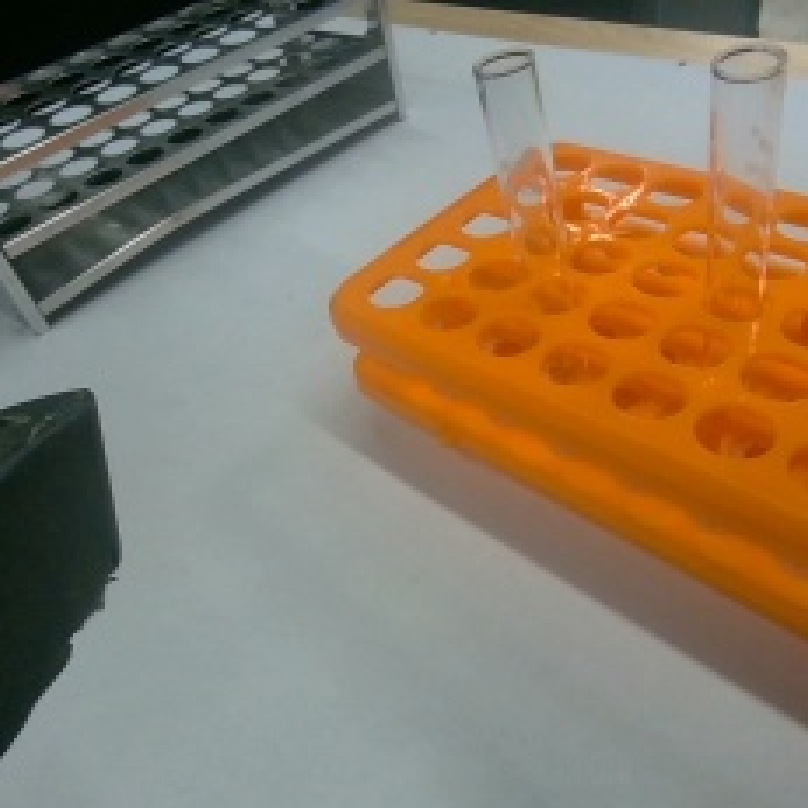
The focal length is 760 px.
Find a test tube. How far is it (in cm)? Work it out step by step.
Pixel: (750, 78)
Edges: (711, 180), (774, 182)
Size in the image = sqrt((774 - 711)^2 + (182 - 180)^2) = 63 px
Real size: about 1.4 cm
Distance = focal length * real size / size in the image = 760 * 1.4 / 63 = 16.9 cm
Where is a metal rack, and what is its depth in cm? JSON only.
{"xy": [64, 166], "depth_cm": 34.1}
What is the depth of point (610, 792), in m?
0.17
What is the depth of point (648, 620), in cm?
19.9
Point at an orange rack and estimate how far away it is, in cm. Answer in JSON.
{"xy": [687, 421], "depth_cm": 18.0}
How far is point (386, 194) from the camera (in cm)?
38.7
